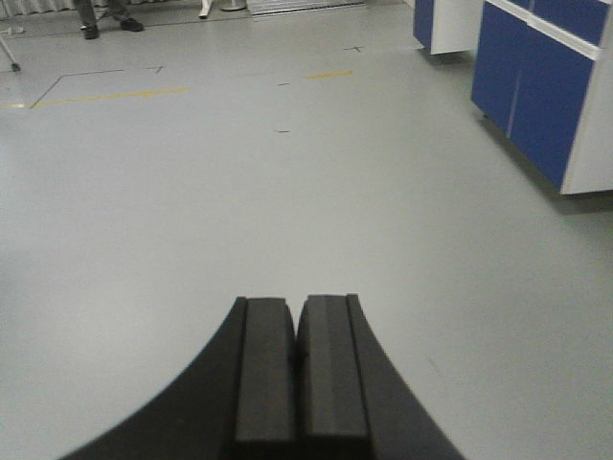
Checking the surface at x=556, y=408 against the surface at x=425, y=193, the one with less depth is the surface at x=556, y=408.
In camera coordinates, the surface at x=213, y=127 has a depth of 2.35m.
Measured in 3D, the distance from the surface at x=399, y=100 to the surface at x=30, y=377 is 1.97m.
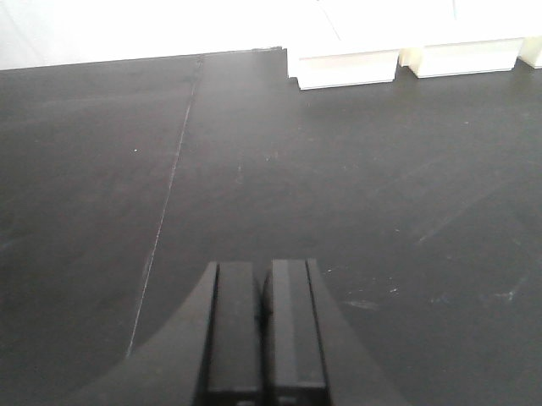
Checking the surface at x=76, y=251 against the surface at x=416, y=74, the one with less depth is the surface at x=76, y=251.
In camera coordinates, the surface at x=93, y=193 has a depth of 0.41m.
Measured in 3D, the distance from the surface at x=305, y=257 to the surface at x=93, y=193 is 0.22m.
